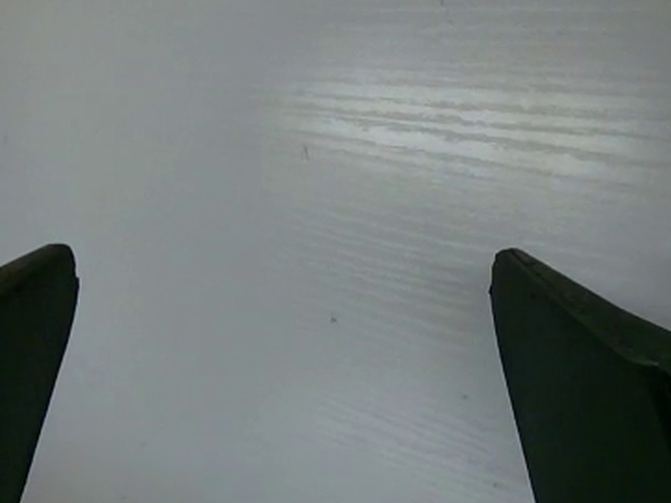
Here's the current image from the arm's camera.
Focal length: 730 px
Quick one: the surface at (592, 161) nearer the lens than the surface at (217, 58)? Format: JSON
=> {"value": true}
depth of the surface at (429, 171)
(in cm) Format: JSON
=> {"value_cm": 24.2}
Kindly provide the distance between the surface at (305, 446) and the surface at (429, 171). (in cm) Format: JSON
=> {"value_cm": 11.2}
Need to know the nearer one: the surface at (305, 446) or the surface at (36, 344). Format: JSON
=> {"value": "surface at (36, 344)"}
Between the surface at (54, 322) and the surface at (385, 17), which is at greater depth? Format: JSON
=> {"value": "surface at (385, 17)"}
